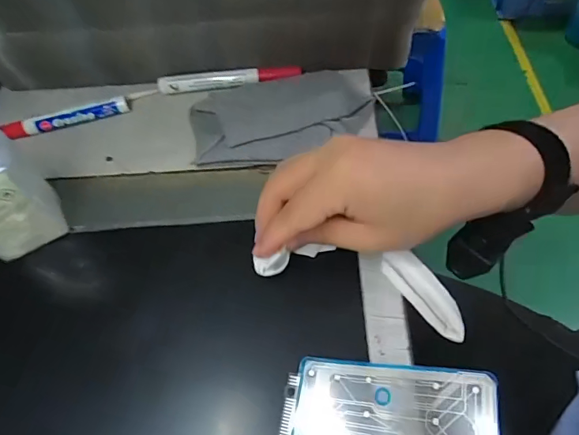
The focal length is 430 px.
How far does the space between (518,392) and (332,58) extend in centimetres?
37.3

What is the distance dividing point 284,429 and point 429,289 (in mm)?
126

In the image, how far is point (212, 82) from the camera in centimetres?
42.7

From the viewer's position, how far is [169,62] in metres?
0.420

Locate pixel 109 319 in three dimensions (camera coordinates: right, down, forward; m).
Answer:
(-0.175, 0.099, 0.418)

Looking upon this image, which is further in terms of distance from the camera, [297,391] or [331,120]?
[331,120]

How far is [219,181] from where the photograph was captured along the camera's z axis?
14.86 inches

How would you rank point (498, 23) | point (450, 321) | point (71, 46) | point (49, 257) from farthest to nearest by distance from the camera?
point (498, 23), point (71, 46), point (49, 257), point (450, 321)

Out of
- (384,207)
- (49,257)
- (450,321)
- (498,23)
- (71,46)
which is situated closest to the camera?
(384,207)

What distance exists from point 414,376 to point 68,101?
0.451 m

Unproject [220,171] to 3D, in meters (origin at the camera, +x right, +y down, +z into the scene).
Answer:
(-0.060, -0.040, 0.372)

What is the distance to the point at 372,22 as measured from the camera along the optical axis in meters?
0.377

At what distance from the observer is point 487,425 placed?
0.207m

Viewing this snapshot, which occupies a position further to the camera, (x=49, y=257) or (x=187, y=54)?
(x=187, y=54)

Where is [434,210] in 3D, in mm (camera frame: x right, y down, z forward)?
(84, -4, 252)

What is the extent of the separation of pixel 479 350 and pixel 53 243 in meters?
0.420

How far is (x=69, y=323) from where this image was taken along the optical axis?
0.402m

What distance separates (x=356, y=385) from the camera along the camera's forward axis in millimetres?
248

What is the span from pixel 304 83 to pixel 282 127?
0.189 feet

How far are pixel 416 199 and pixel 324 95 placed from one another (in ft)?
0.593

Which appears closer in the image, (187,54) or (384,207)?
(384,207)

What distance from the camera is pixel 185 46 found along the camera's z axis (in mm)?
407

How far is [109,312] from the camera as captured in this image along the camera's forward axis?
0.415 m
